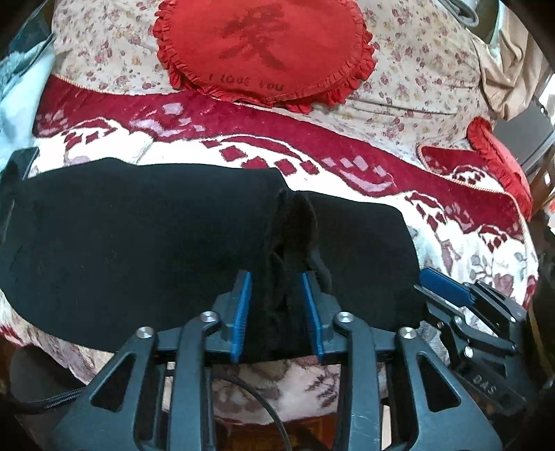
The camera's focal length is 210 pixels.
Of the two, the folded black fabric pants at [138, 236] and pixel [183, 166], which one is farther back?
Pixel [183, 166].
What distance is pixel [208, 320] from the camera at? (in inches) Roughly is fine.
3 in.
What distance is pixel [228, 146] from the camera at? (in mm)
215 mm.
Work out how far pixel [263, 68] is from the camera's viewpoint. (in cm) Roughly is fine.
29 cm.
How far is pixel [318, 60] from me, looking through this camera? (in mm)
286 mm.
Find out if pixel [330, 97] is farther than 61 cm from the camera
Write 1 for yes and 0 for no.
0
